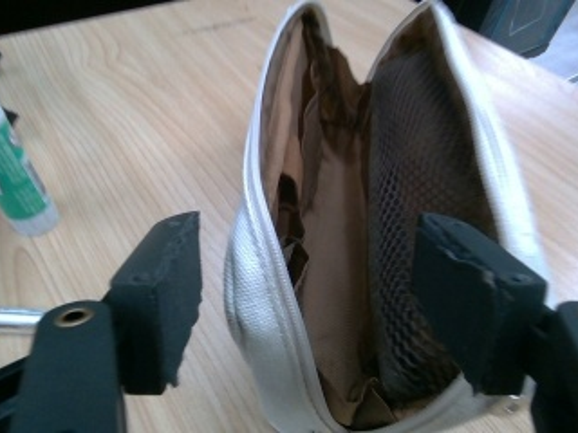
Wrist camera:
**please estimate depth for the case located at (x=327, y=226)
Measure in m.**
0.239 metres

**Can you tell how far the surface at (x=83, y=211) is from the camera? Measure in m.**
0.234 metres

**the depth at the surface at (x=568, y=139)? Measure in m.**
0.317 metres

**Where along the depth axis is the surface at (x=573, y=134), counting from the camera? Measure in m.**
0.323 metres

**The surface at (x=419, y=161): less than 0.2 metres from camera? Return a boolean.**
True

